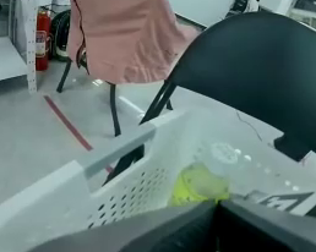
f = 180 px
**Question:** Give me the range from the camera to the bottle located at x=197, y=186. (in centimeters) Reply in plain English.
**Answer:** The depth of the bottle located at x=197, y=186 is 17.6 cm.

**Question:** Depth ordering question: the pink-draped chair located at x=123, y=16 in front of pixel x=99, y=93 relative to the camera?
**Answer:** yes

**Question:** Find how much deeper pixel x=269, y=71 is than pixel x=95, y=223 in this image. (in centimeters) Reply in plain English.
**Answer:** In this image, pixel x=269, y=71 is behind pixel x=95, y=223 by roughly 5.5 cm.

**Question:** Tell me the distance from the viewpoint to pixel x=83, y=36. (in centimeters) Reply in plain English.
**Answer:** Pixel x=83, y=36 sits 81.5 cm from the camera.

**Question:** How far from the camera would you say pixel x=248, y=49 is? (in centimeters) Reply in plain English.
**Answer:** The z-distance from the camera to pixel x=248, y=49 is 24.0 cm.

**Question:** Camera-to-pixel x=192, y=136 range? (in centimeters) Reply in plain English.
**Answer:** Along the camera's viewing axis, pixel x=192, y=136 is 25.1 cm out.

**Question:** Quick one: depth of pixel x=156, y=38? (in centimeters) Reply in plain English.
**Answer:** The range from the camera to pixel x=156, y=38 is 76.8 cm.

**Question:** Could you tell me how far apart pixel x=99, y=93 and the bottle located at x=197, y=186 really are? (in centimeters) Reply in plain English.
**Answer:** Taking depth into account, pixel x=99, y=93 and the bottle located at x=197, y=186 are 126.1 cm apart.

